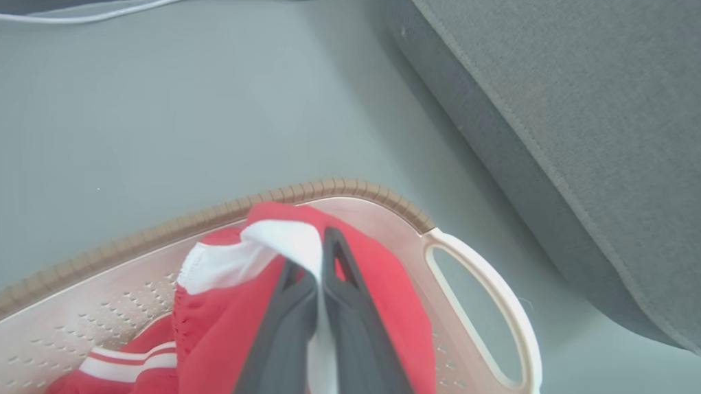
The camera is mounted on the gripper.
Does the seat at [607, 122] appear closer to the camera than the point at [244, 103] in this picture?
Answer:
yes
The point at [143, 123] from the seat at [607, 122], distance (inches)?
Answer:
I get 17.8 inches.
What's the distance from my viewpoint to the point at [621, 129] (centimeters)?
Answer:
27.7 centimeters from the camera.
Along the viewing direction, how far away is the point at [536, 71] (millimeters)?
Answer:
Close to 316 millimeters.
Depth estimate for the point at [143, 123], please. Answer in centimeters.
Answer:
The depth is 36.5 centimeters.
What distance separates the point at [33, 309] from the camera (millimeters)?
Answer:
Looks like 160 millimeters.
